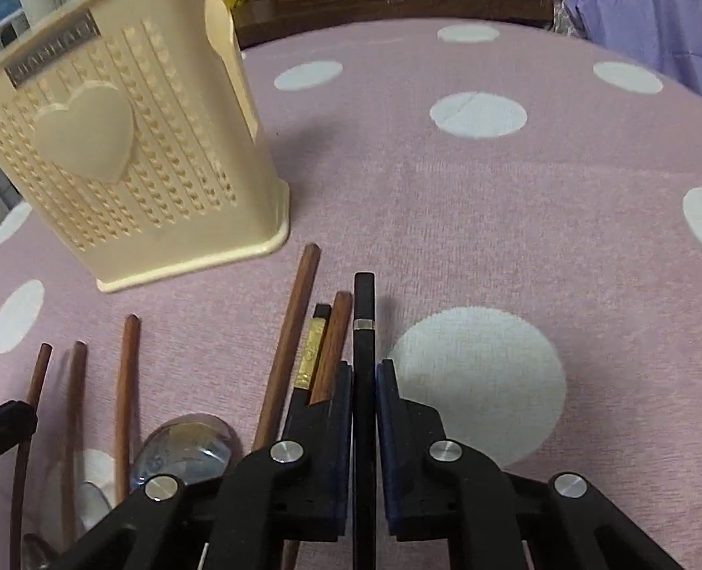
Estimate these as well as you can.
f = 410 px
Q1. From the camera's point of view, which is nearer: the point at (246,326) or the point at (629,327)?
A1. point at (629,327)

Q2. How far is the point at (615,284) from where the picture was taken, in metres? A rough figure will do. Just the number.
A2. 0.15

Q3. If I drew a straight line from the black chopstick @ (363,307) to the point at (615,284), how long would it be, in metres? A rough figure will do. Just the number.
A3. 0.11

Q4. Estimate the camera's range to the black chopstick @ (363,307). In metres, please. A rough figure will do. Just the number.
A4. 0.14

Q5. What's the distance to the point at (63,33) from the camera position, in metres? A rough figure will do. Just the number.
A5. 0.10

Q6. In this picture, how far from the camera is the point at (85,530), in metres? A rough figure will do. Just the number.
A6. 0.13

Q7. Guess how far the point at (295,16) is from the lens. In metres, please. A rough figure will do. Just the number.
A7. 0.58

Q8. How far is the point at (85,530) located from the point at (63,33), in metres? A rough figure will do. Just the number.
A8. 0.21

